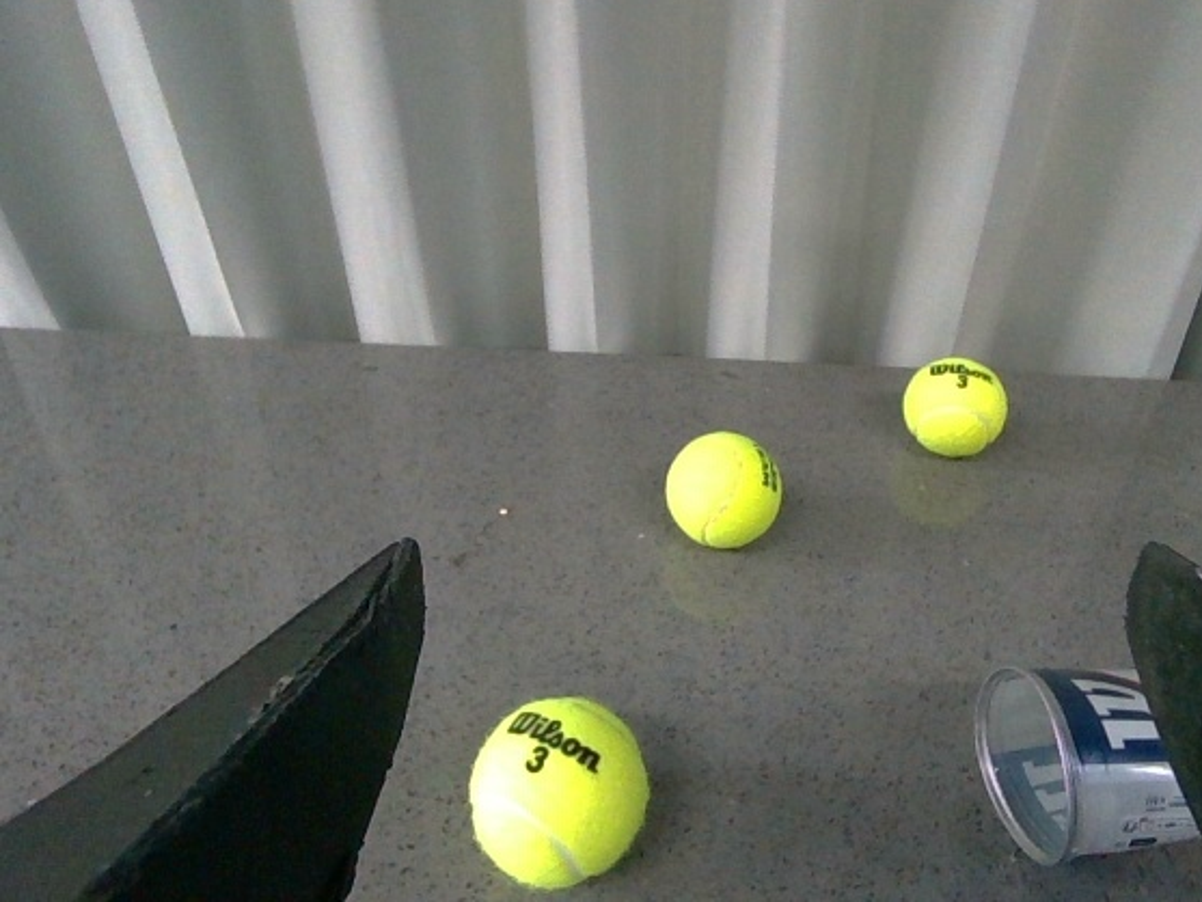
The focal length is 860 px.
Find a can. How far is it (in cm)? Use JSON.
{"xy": [1075, 771], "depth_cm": 30.0}
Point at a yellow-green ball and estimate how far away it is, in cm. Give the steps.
Pixel: (557, 777)
Opposite edges: (472, 813), (644, 770)
Apparent size = √((644 - 472)² + (813 - 770)²) = 177 px
True size ≈ 6.5 cm
Depth = focal length × true size / apparent size = 860 × 6.5 / 177 = 31.6 cm
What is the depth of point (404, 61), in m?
0.589
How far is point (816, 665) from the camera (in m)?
0.438
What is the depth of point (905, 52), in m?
0.599
